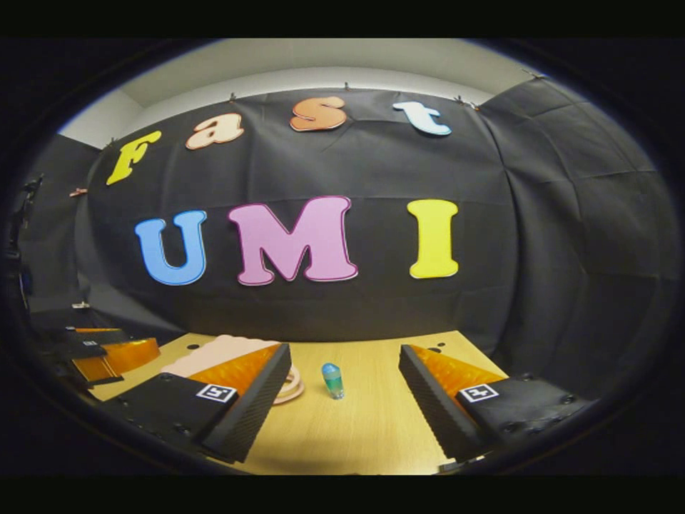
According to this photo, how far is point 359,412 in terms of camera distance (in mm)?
341

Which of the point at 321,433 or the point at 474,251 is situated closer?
the point at 321,433

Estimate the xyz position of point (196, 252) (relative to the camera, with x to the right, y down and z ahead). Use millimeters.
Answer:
(-486, -30, 596)

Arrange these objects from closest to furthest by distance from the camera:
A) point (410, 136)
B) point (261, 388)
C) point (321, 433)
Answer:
point (261, 388)
point (321, 433)
point (410, 136)

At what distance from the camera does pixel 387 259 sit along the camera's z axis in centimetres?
62.4

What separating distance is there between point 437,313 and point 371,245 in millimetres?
354

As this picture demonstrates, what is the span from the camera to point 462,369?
8.8cm

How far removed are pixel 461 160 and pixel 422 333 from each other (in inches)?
27.85

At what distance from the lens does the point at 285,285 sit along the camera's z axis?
628mm

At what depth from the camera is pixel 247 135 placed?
0.541 metres

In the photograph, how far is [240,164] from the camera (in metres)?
0.558

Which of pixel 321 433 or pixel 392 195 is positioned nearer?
pixel 321 433

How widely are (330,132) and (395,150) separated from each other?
20.9cm

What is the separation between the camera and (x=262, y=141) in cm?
54.5

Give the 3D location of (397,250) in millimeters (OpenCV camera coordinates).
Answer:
(159, -22, 620)

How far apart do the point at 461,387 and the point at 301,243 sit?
0.571 m

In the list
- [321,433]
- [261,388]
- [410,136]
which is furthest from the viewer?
[410,136]

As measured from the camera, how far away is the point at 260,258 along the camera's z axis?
0.606 m

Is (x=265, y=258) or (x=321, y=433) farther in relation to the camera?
(x=265, y=258)

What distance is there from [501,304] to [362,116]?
94.4cm

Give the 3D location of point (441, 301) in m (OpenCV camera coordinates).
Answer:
(0.335, 0.164, 0.661)

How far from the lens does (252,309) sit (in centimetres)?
64.3

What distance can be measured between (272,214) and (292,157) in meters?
0.206
